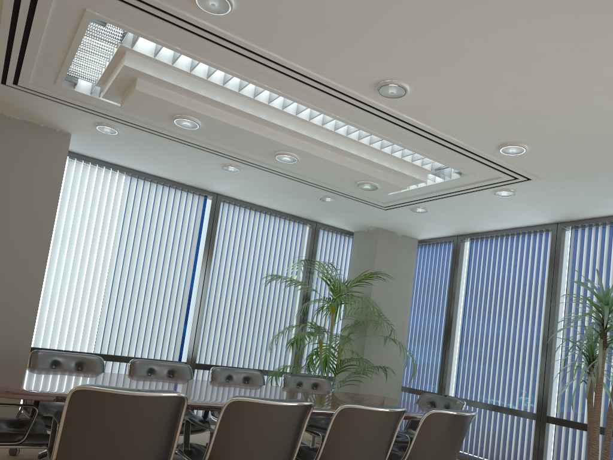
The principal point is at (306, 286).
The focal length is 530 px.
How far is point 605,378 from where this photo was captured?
221 inches

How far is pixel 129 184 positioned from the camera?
6.58m

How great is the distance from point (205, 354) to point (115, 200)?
7.44 feet

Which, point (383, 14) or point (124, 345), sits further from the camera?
point (124, 345)

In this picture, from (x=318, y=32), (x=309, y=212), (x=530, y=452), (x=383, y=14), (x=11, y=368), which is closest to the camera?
(x=383, y=14)

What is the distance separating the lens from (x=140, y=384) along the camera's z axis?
4.02 metres

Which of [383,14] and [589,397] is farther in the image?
[589,397]

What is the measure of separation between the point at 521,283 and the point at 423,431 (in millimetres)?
3324

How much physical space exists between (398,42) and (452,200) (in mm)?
3108

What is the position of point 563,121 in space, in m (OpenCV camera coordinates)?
(1.84, -1.18, 3.79)

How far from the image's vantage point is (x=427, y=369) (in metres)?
7.81

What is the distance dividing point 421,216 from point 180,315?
3.39m

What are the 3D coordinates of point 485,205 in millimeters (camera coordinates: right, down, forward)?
(2040, -915, 6007)

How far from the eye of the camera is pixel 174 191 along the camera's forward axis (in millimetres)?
6864

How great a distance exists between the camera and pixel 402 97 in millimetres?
3765

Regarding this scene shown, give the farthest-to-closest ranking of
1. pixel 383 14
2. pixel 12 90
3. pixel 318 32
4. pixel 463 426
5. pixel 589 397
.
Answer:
pixel 589 397
pixel 12 90
pixel 463 426
pixel 318 32
pixel 383 14

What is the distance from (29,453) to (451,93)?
14.4ft

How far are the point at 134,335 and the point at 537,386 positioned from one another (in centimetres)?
491

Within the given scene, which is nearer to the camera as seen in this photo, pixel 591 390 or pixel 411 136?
pixel 411 136

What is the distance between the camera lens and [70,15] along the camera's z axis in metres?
3.29

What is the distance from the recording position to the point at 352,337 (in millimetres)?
7817

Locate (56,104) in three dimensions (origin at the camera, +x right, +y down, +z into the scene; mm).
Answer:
(-2228, -1619, 4706)

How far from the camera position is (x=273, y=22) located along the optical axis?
3074 millimetres
